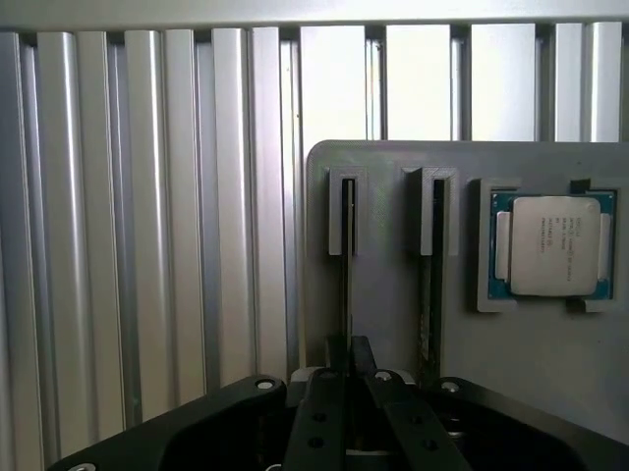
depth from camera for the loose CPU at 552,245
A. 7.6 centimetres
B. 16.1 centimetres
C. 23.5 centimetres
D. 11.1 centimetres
B

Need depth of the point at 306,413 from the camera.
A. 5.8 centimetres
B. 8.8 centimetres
B

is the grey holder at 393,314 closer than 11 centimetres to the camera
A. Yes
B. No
B

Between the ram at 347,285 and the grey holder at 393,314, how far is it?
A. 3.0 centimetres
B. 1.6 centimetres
A

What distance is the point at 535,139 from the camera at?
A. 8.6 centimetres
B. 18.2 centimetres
B

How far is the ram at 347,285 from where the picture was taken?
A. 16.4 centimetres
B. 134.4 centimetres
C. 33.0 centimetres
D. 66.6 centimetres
A

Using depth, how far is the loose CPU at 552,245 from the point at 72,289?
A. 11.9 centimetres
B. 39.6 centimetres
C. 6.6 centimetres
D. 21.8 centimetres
D

